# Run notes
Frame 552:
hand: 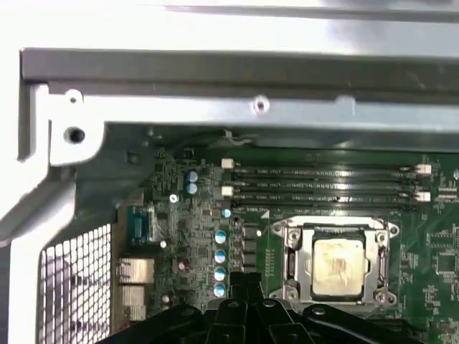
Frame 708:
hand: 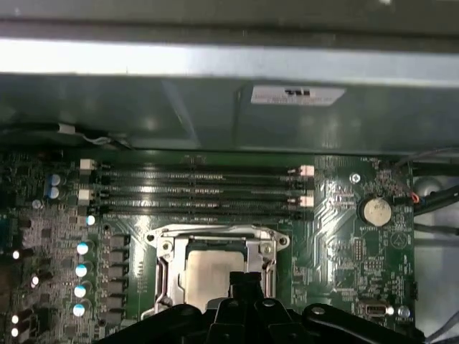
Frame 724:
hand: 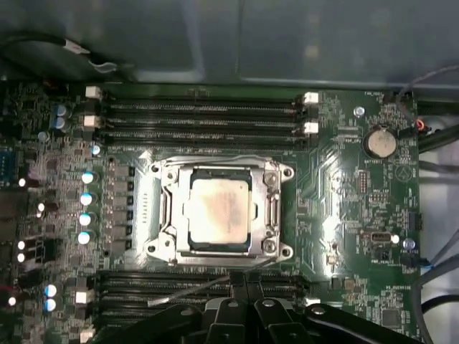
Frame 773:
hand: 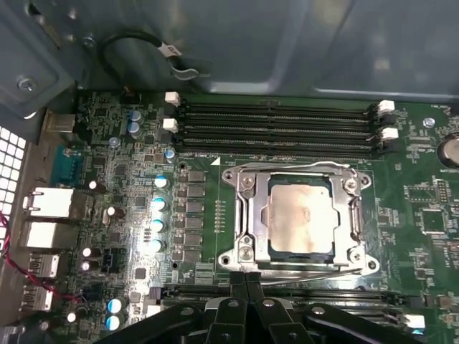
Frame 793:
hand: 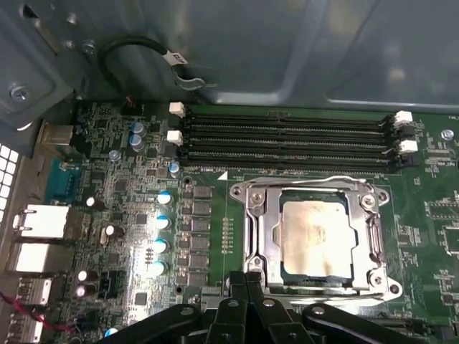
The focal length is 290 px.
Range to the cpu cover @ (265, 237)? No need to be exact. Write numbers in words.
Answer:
Seventeen centimetres
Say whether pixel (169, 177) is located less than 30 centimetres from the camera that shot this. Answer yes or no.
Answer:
Yes
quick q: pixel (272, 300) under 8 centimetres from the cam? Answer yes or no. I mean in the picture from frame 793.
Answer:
No
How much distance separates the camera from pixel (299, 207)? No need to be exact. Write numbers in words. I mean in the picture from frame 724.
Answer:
Twenty centimetres
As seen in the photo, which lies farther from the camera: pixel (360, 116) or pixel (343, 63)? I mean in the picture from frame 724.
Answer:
Pixel (360, 116)
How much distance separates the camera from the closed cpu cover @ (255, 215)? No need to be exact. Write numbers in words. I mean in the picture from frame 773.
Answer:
Eighteen centimetres
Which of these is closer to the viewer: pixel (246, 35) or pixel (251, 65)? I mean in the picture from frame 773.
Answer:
Pixel (246, 35)
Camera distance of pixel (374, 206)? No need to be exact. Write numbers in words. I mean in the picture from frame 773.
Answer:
Nineteen centimetres
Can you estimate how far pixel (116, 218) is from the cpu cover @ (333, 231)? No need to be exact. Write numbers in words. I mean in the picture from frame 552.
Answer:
Sixteen centimetres
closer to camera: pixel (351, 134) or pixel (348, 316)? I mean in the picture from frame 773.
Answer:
Pixel (348, 316)
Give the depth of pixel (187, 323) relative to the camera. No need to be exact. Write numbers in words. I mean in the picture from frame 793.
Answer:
Ten centimetres
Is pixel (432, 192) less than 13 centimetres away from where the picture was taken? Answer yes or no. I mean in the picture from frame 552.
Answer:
No
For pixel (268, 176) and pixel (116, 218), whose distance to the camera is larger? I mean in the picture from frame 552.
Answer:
Pixel (268, 176)
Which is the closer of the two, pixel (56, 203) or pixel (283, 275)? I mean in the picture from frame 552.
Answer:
Pixel (56, 203)
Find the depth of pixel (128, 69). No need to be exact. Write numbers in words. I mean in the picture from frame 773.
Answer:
Nineteen centimetres
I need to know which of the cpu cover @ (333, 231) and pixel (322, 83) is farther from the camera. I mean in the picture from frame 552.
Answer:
The cpu cover @ (333, 231)
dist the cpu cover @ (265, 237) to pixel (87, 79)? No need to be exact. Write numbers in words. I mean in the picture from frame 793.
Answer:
Fourteen centimetres
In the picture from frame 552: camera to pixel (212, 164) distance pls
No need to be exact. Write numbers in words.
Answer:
Twenty-two centimetres
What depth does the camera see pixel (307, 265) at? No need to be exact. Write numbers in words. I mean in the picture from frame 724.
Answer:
Twenty centimetres
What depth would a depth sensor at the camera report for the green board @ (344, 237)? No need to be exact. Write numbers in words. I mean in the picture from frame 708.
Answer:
Twenty centimetres
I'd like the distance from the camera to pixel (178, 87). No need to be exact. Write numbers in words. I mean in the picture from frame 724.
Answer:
Twenty-one centimetres
